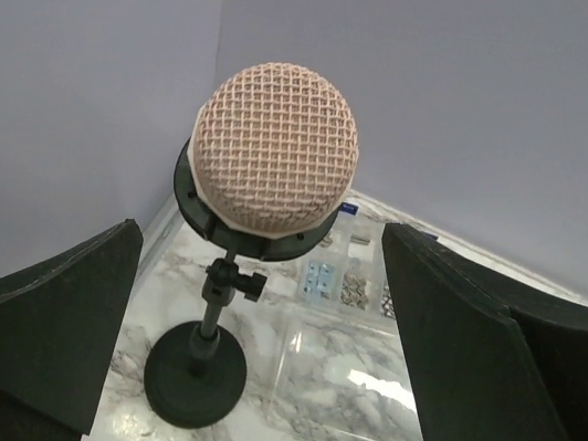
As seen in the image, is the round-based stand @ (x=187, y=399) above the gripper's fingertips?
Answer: no
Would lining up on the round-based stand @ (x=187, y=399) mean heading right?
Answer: no
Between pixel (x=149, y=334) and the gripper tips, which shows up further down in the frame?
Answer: pixel (x=149, y=334)
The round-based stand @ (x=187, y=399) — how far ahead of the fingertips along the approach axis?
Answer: 3.1 cm
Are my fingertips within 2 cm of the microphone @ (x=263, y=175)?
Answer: no
